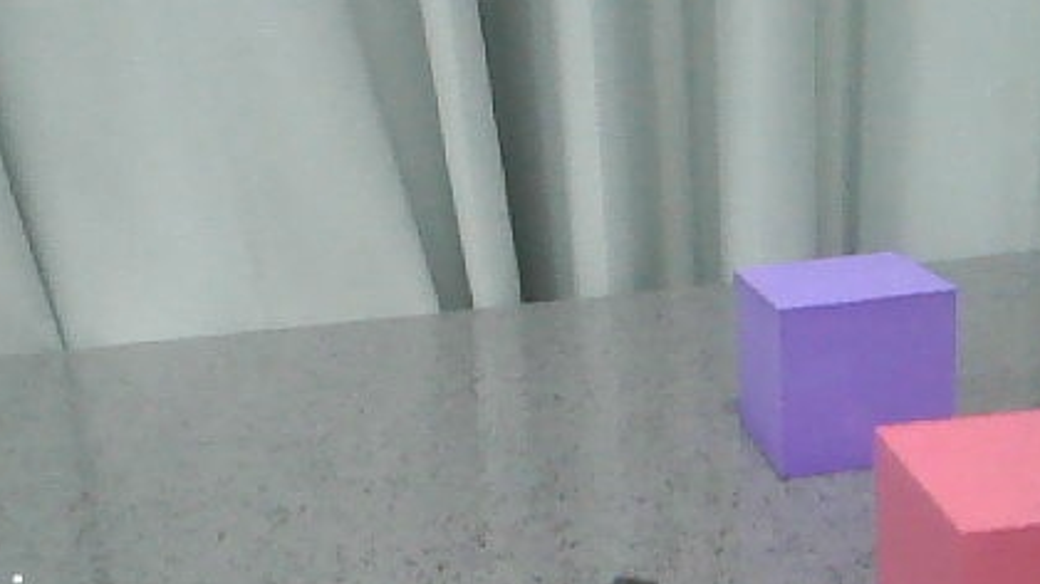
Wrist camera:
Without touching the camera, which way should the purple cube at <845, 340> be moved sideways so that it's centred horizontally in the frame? left
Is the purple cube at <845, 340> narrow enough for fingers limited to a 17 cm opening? yes
